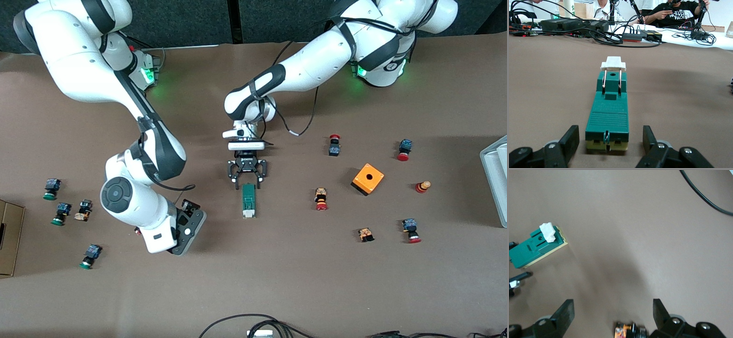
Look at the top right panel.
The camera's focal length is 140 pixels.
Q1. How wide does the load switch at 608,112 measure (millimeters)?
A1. 43 millimeters

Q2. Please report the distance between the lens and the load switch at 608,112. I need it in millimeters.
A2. 155 millimeters

